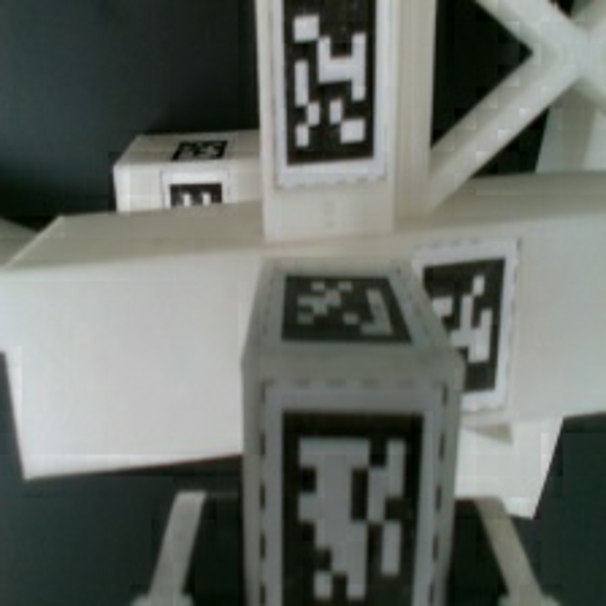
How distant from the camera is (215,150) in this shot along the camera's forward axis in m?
0.149

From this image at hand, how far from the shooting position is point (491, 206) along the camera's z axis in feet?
0.301

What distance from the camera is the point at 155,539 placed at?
0.208m

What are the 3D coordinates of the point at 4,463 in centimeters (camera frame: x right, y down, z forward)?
(-14.3, 4.4, 20.2)

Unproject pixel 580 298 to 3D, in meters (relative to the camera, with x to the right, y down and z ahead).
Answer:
(0.057, 0.000, 0.090)

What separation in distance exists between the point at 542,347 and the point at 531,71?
0.108 ft

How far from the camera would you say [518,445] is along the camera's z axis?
0.165 metres

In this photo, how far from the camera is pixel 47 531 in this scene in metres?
0.208

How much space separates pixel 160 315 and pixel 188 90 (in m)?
0.096

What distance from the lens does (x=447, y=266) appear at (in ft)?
0.285

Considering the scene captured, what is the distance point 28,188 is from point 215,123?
77 millimetres

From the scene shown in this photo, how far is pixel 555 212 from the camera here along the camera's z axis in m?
0.089

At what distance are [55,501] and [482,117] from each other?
8.26 inches

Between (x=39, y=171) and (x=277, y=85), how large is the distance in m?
0.136

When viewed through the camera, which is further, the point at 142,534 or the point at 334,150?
the point at 142,534

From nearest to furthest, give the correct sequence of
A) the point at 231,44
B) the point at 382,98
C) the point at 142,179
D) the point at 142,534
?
the point at 382,98
the point at 142,179
the point at 231,44
the point at 142,534

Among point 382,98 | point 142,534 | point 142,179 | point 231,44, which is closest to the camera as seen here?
point 382,98

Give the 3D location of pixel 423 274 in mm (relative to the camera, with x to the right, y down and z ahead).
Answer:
(24, -3, 87)

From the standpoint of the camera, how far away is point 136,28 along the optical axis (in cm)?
16.6

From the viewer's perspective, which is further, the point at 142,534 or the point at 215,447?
the point at 142,534

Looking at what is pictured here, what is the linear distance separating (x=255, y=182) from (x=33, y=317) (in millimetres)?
71

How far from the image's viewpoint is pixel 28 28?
0.167 meters

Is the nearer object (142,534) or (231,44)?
(231,44)
